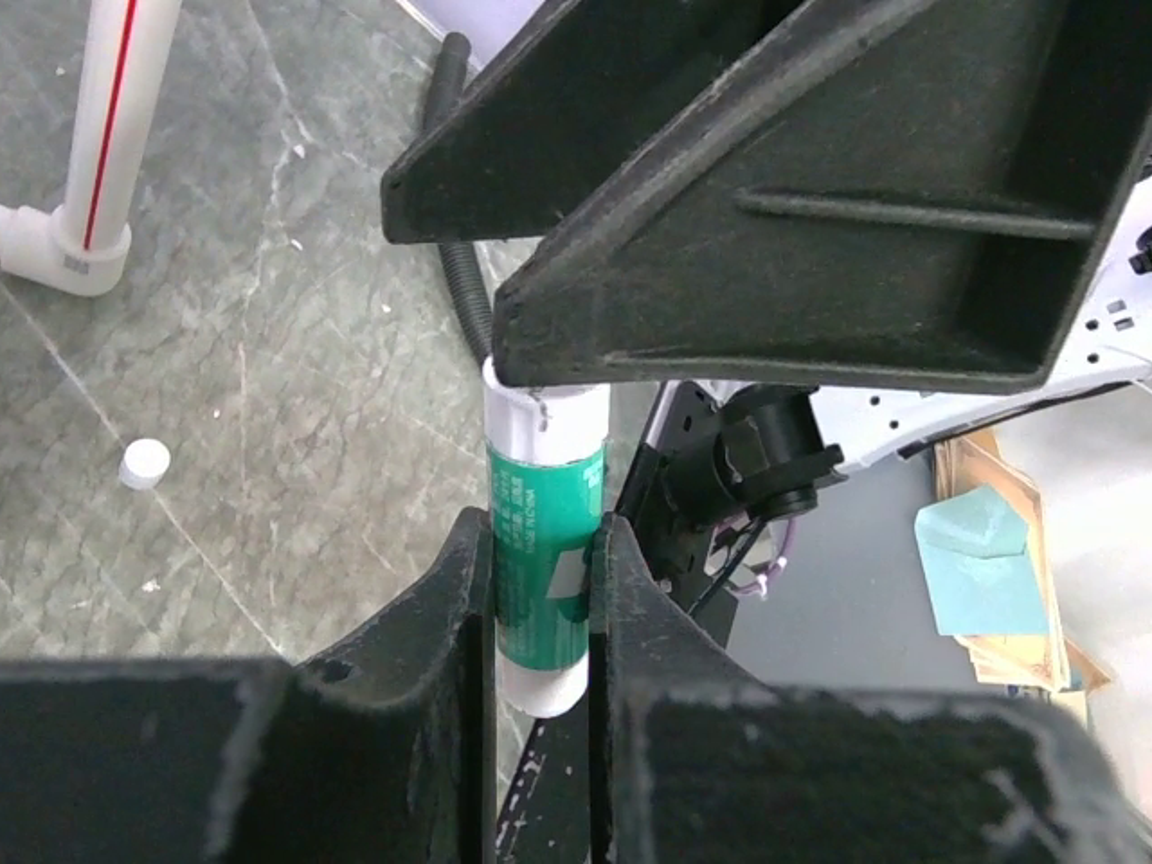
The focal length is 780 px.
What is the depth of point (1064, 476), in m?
1.097
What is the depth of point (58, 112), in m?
0.430
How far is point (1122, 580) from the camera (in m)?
1.256
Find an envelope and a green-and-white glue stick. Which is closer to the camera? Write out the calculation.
Envelope: pixel (971, 526), depth ≈ 85.1 cm
Green-and-white glue stick: pixel (546, 423), depth ≈ 11.5 cm
Compare the depths: 11.5 < 85.1
Answer: green-and-white glue stick
